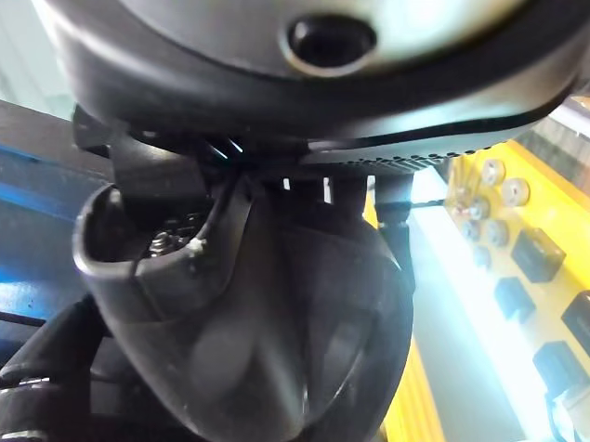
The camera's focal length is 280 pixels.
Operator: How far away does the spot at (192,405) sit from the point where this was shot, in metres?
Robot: 0.065 m
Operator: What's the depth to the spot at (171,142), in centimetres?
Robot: 6.5 cm
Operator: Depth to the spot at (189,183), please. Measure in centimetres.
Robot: 6.5 cm
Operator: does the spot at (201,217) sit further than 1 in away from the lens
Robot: yes
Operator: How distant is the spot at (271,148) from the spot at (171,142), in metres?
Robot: 0.023 m
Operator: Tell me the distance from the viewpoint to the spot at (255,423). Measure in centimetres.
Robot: 6.7 cm
